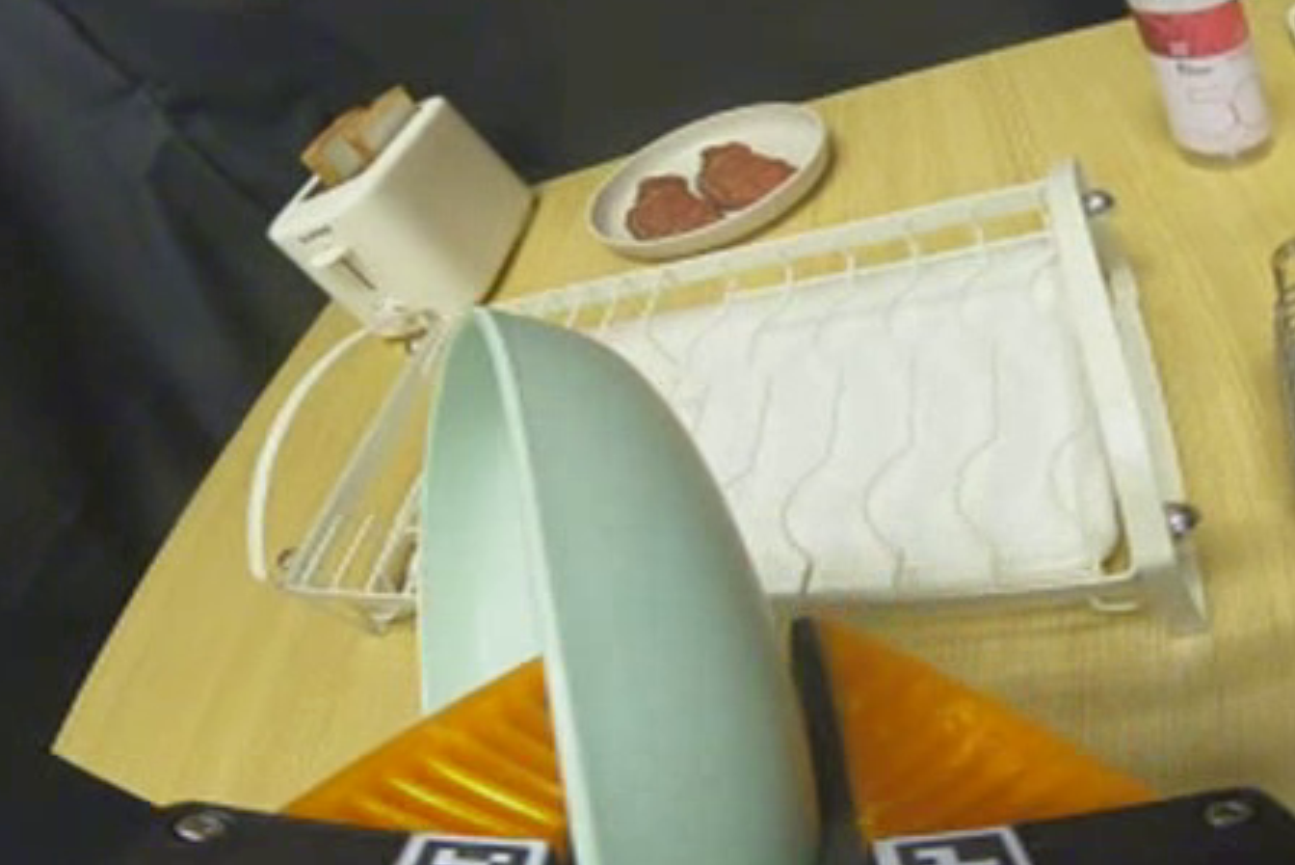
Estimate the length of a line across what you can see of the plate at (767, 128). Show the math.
Physical size ≈ 19.5 cm
Edges: (589, 219), (827, 148)
Size in pixels = sqrt((827 - 589)^2 + (219 - 148)^2) = 248 px
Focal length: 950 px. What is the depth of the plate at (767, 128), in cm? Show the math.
Distance from the camera = focal length * physical size / size in pixels = 950 * 19.5 / 248 = 74.7 cm
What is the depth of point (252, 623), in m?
0.577
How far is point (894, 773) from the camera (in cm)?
9.5
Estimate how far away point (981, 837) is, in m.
0.074
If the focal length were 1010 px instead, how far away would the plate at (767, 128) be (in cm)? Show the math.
Distance from the camera = focal length * physical size / size in pixels = 1010 * 19.5 / 248 = 79.4 cm
